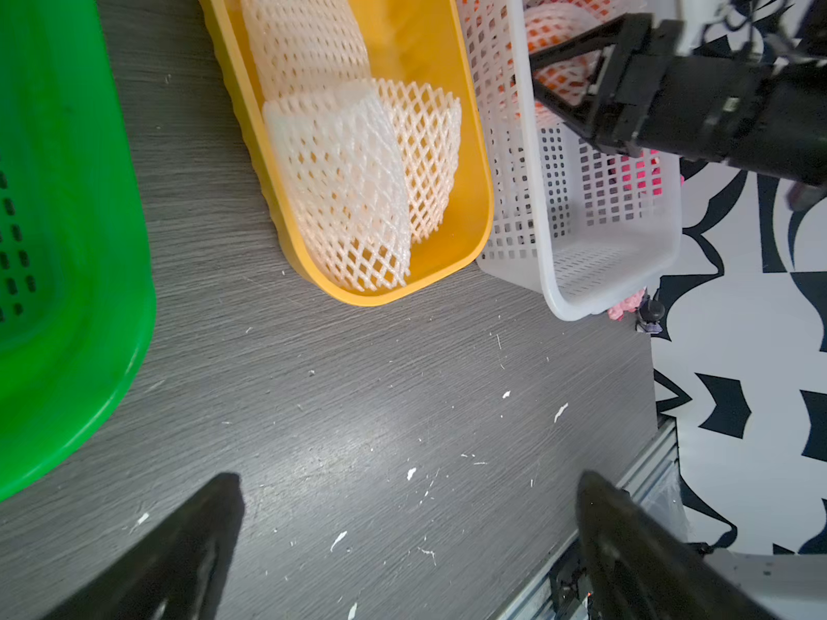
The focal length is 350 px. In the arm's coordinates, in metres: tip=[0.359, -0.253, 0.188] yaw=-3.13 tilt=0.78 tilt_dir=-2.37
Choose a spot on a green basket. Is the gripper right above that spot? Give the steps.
Green basket: pixel (2, 213)
Spot straight below the gripper: (255, 388)
Error right in the image ≈ -0.115 m
Error up in the image ≈ 0.091 m
Image right, in the arm's axes = (cos(yaw), sin(yaw)) = (cos(-3.13), sin(-3.13)) = (-1.000, -0.012)
Image up, in the arm's axes = (-sin(yaw), cos(yaw)) = (0.012, -1.000)
Move = error right × image right + error up × image up = -0.115 × (-1.000, -0.012) + 0.091 × (0.012, -1.000) = (0.116, -0.090) m
Goal = tip + move = (0.359, -0.253) + (0.116, -0.090) = (0.475, -0.343) m
Length of the move = √(0.116² + (-0.090)²) = 0.147 m
Lined up (within 0.02 m)? 0.147 ≥ 0.02, so no
